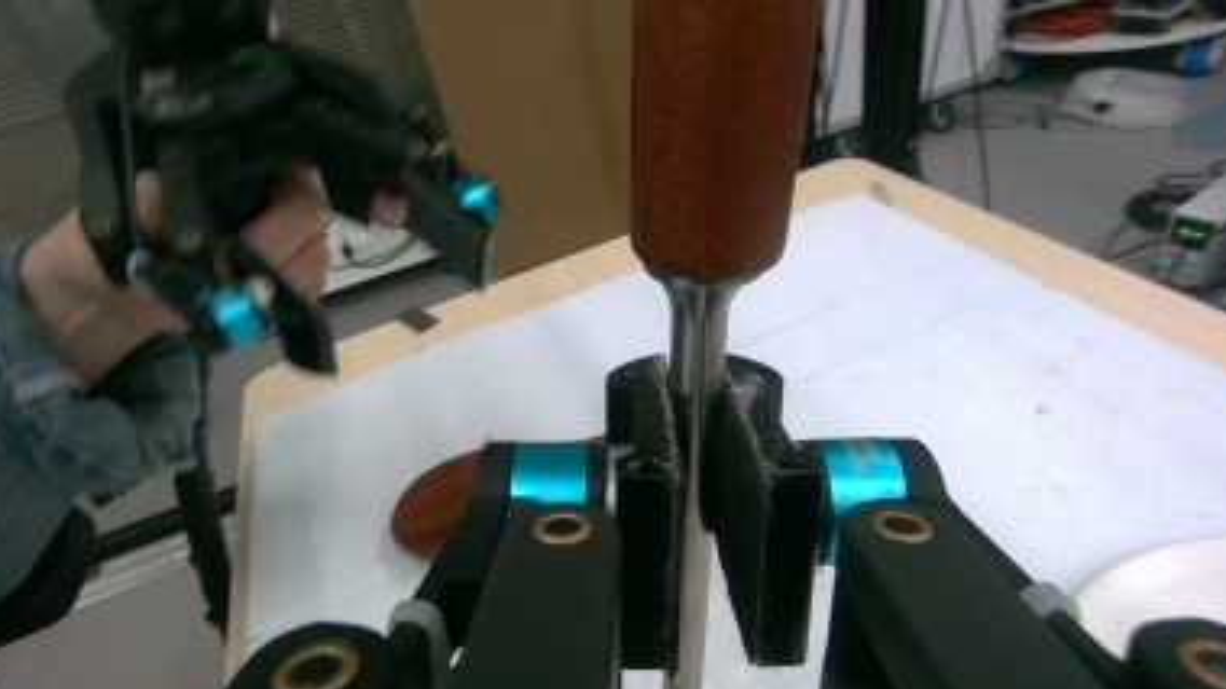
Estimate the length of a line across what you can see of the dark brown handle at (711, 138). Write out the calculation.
True size: about 2.0 cm
Endpoints: (632, 137), (800, 141)
Size in pixels = sqrt((800 - 632)^2 + (141 - 137)^2) = 168 px
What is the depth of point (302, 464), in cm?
44.6
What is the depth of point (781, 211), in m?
0.085
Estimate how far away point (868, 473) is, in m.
0.080
